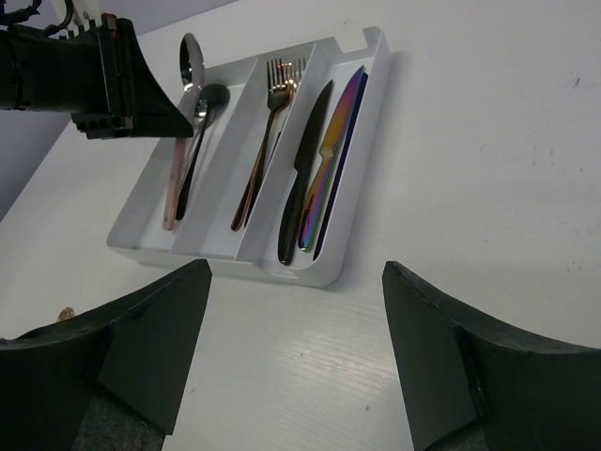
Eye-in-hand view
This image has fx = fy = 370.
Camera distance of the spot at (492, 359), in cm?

6.1 cm

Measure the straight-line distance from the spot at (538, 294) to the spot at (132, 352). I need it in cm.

22.5 cm

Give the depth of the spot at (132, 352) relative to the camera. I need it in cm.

8.7 cm

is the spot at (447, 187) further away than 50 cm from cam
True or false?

false

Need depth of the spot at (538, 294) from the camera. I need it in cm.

22.0 cm

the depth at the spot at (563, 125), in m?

0.265 m

